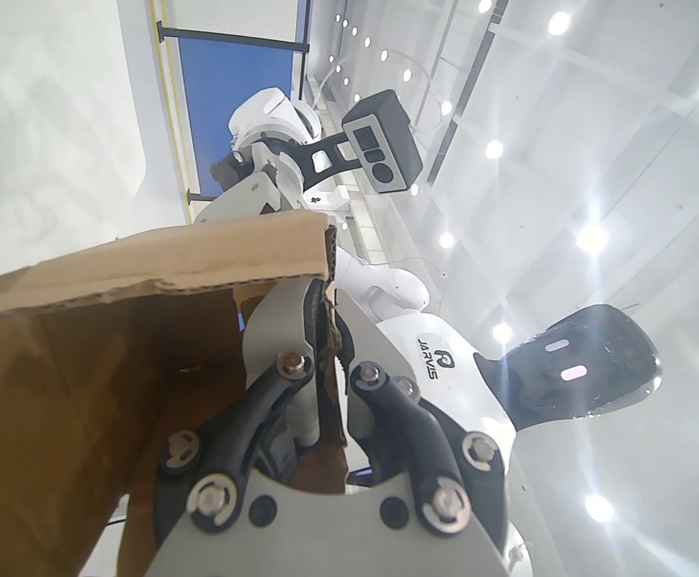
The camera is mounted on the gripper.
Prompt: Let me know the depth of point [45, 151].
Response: ~0.30 metres

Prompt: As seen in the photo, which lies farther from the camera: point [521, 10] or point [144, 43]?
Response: Point [521, 10]

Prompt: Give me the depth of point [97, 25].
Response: ~0.38 metres

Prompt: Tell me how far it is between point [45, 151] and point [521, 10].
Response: ~5.75 metres

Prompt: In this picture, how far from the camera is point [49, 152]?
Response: ~0.31 metres

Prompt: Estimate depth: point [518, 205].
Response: ~4.44 metres

